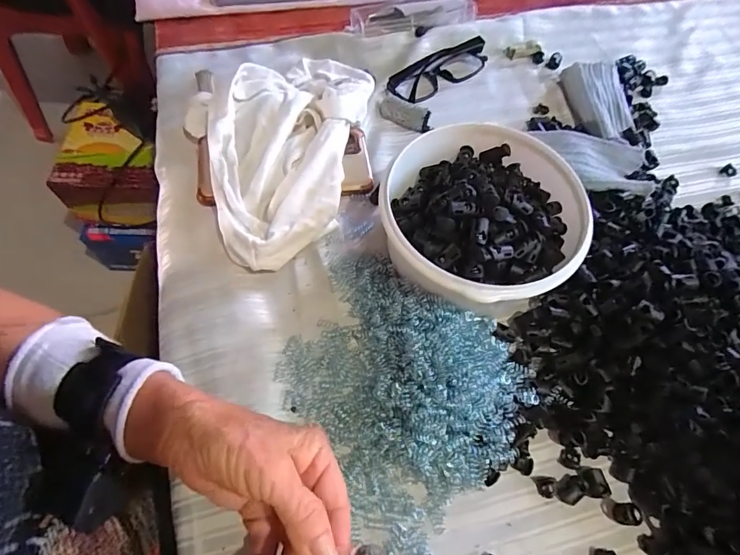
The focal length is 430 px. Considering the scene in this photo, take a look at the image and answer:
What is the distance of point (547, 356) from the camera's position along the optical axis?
346 millimetres

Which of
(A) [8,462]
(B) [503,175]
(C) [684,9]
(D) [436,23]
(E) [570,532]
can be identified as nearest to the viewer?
(A) [8,462]

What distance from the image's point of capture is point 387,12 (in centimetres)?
54.2

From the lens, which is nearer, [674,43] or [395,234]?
[395,234]

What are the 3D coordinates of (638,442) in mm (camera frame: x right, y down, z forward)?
(196, 121, 313)

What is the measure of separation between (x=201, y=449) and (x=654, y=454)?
305mm

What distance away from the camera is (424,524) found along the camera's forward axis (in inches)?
11.54

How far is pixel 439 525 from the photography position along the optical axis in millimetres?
294

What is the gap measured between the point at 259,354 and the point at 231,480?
0.393 ft

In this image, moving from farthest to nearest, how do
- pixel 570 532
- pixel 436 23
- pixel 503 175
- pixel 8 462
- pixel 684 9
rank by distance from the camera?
pixel 684 9 → pixel 436 23 → pixel 503 175 → pixel 570 532 → pixel 8 462

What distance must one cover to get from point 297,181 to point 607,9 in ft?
1.723

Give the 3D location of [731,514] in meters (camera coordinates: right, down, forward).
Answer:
(0.233, 0.153, 0.276)

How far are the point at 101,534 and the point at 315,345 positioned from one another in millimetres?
190

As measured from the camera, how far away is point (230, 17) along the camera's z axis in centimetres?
58.2

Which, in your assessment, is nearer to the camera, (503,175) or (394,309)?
(394,309)

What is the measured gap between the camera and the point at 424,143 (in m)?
0.362

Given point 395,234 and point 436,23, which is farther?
point 436,23

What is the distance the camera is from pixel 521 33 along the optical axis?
0.547 metres

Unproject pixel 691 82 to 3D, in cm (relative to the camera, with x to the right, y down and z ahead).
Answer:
(39.3, -23.9, 52.3)

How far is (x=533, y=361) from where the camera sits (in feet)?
1.131

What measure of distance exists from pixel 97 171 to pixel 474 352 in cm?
77.1

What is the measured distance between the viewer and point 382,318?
0.345m

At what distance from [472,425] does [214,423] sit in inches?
6.88
